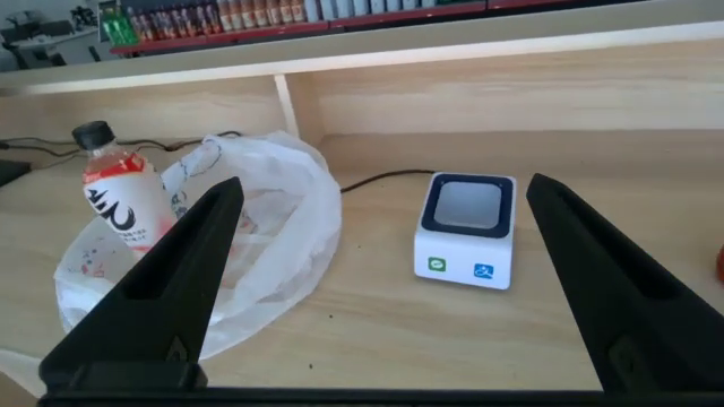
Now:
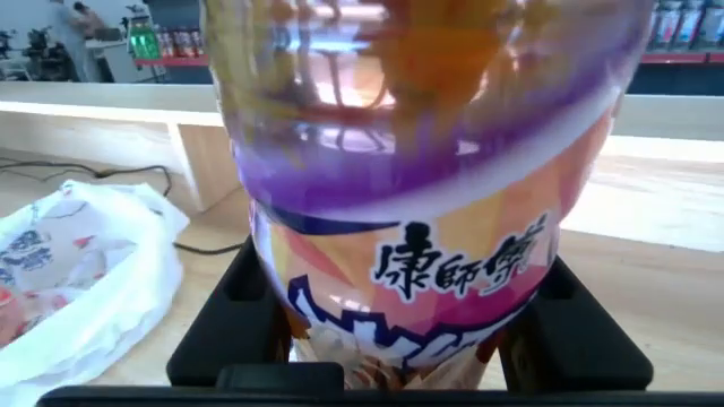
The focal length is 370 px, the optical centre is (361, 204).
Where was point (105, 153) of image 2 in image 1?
[168, 127]
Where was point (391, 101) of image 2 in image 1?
out of view
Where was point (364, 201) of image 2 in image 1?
out of view
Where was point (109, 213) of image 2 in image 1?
[242, 165]
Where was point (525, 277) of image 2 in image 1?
out of view
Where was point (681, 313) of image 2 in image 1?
out of view
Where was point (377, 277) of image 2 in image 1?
out of view
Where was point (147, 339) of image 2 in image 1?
[335, 260]
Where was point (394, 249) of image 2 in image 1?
out of view
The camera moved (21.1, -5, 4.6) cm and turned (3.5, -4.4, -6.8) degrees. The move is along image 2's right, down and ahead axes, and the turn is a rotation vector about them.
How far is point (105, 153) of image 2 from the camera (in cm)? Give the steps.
In image 1: (168, 127)
Lens distortion: small
Corrected for the turn = (168, 127) rotated by (-3.5, 4.4, 6.8) degrees = (213, 133)
Disparity in x = 213 - 105 = 108 px
Pixels from centre = 213 - 361 = -148 px
Depth = (focal length × move right - pixels from centre × move ahead) / disparity = (370 × 21.1 - (-148) × 4.6) / 108 = (7807 - (-680.8)) / 108 = 8487.8 / 108 = 78.6 cm
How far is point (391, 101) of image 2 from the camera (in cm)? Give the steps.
In image 1: out of view, so can't triangulate
Depth ≈ 4.8 cm
